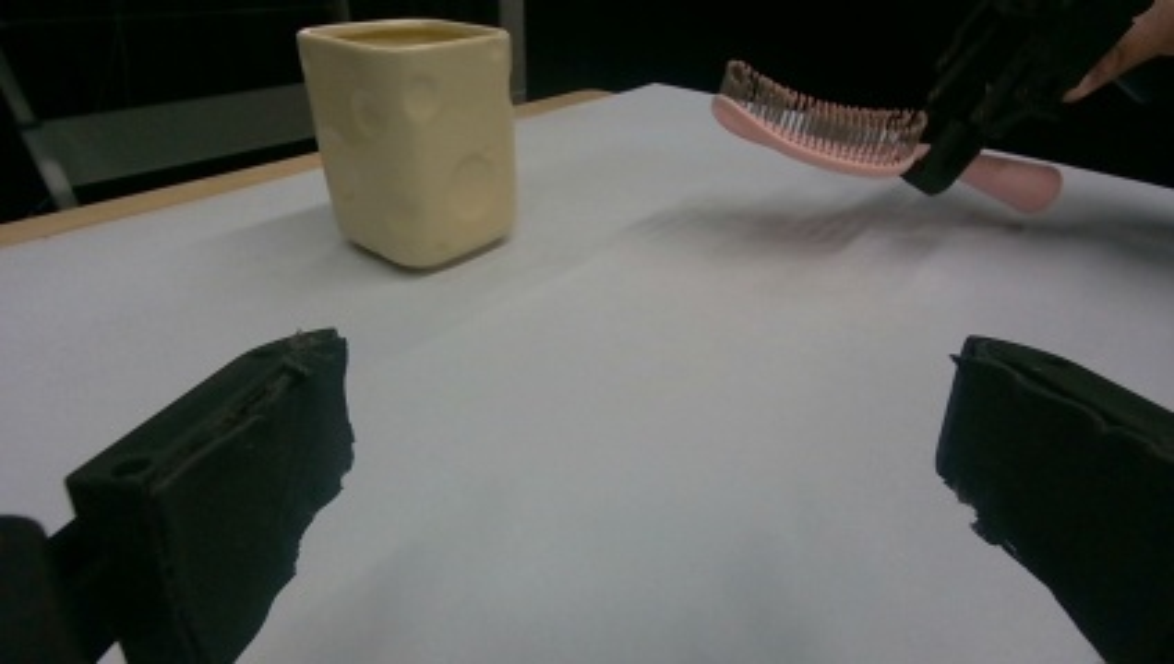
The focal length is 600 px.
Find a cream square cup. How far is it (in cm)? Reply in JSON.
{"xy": [405, 76], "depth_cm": 25.7}
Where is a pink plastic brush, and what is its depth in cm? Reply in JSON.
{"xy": [856, 142], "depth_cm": 32.0}
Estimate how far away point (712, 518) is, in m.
0.191
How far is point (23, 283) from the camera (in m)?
0.295
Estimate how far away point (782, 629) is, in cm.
16.2
